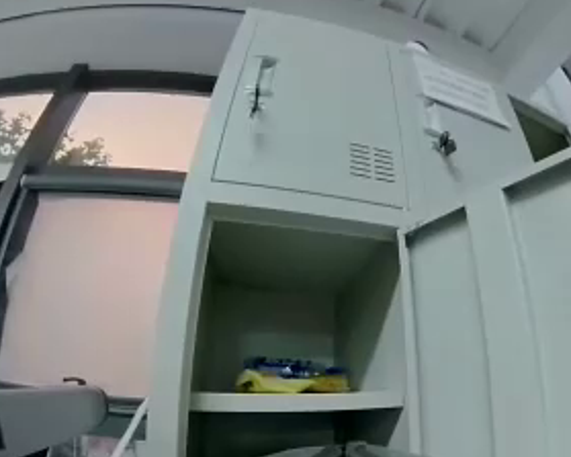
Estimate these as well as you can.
[INFO] the point at (x=250, y=91) z-depth: 48.2 centimeters
[INFO] spatial distance the shelf at (x=295, y=402) to the point at (x=140, y=169): 121.7 centimeters
[INFO] est. distance the point at (x=220, y=91) to the point at (x=365, y=150): 23.7 centimeters
[INFO] the point at (x=545, y=212) distance from the point at (x=127, y=146): 160.9 centimeters
[INFO] camera depth of the shelf at (x=295, y=402): 32.8 centimeters
[INFO] depth reading for the point at (x=129, y=216): 123.9 centimeters
[INFO] dist the point at (x=129, y=216) to the point at (x=250, y=91): 96.0 centimeters
[INFO] distance to the point at (x=127, y=146) minus distance to the point at (x=220, y=91): 97.4 centimeters
